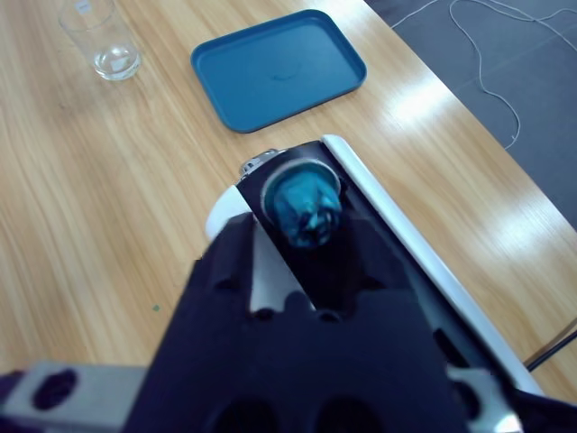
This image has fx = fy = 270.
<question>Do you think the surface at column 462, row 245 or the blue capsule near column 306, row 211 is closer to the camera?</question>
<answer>Looks like the blue capsule near column 306, row 211.</answer>
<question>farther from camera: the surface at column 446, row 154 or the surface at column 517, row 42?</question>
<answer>I think the surface at column 517, row 42.</answer>
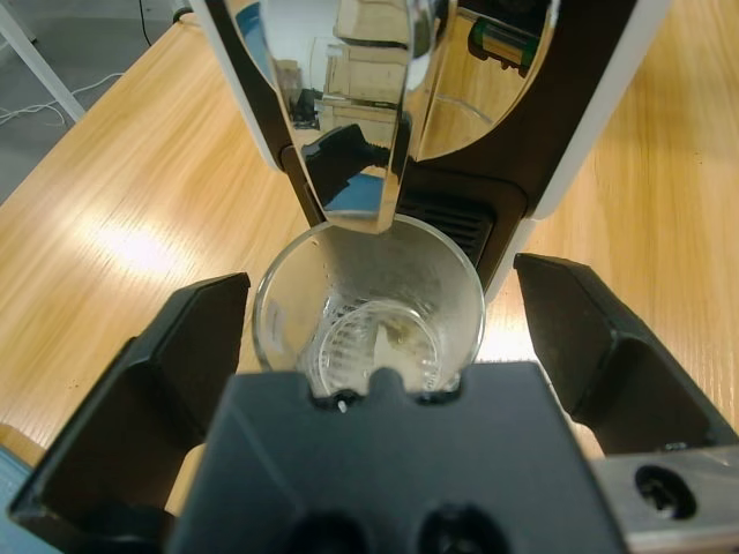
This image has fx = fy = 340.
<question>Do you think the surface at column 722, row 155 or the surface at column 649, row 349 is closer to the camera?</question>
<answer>Looks like the surface at column 649, row 349.</answer>
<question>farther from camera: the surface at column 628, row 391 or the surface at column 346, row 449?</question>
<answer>I think the surface at column 628, row 391.</answer>
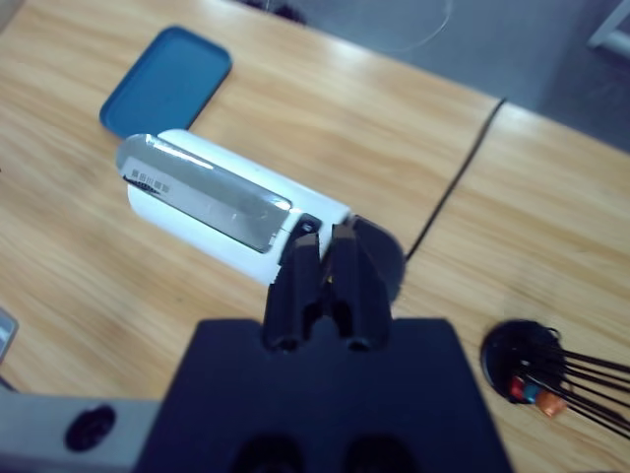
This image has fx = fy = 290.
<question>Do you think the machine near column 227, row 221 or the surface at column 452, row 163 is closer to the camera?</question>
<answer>Looks like the machine near column 227, row 221.</answer>
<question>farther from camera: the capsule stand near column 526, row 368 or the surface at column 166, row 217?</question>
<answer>I think the capsule stand near column 526, row 368.</answer>
